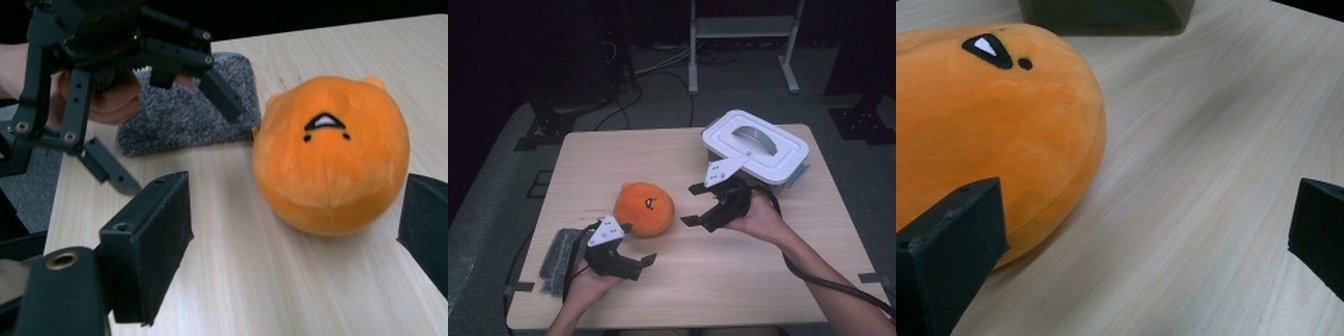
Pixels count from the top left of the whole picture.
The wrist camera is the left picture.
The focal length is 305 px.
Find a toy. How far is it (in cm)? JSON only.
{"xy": [332, 156], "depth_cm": 19.3}
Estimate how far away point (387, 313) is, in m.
0.23
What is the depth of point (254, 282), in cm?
24.4
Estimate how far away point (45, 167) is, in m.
1.15
